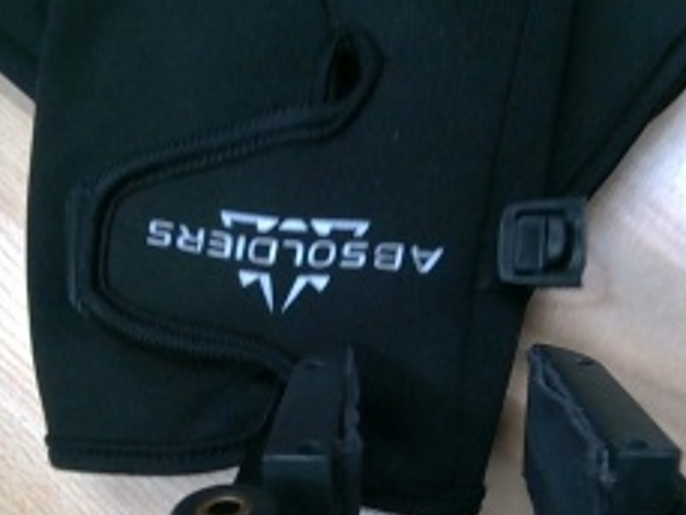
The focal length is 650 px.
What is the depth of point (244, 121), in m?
0.109
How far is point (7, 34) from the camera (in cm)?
14.2
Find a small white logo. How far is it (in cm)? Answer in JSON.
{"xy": [268, 244], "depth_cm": 10.7}
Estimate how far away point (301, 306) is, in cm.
9.8
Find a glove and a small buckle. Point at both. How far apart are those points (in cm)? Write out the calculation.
Glove: at (295, 145), depth: about 10.7 cm
Small buckle: at (540, 226), depth: about 10.0 cm
Offset in the image plane: about 4.1 cm
Depth offset = 10.7 - 10.0 = 0.7 cm
Total distance = sqrt(offset in the image plane^2 + depth offset^2) = sqrt(4.1^2 + 0.7^2) = 4.2 cm
